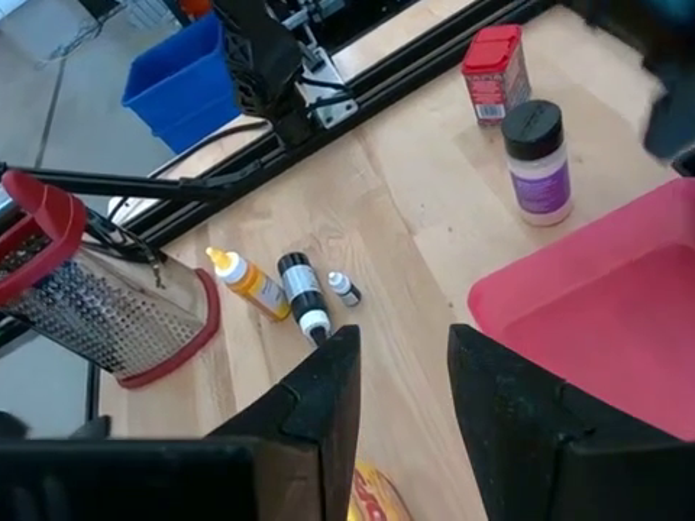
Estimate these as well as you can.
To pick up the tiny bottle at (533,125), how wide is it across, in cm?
About 4.5 cm.

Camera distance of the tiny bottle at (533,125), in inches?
About 13.8 in.

